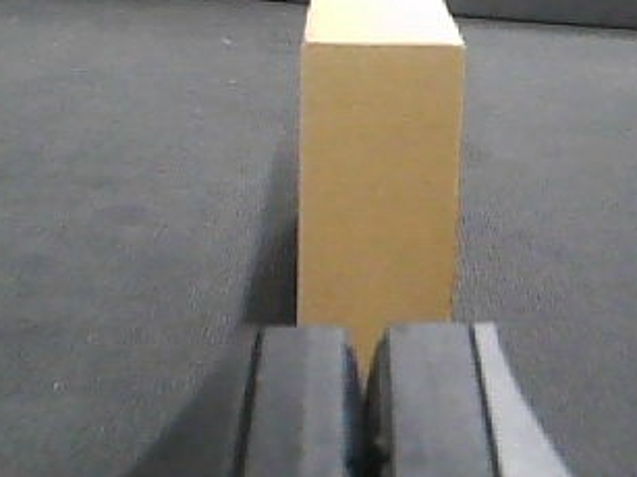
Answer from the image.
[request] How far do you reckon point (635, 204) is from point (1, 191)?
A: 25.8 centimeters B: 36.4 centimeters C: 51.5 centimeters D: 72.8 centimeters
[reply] B
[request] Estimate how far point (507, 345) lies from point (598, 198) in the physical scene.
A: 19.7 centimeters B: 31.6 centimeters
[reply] A
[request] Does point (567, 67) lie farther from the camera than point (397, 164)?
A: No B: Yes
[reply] B
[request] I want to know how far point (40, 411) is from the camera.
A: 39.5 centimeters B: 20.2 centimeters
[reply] A
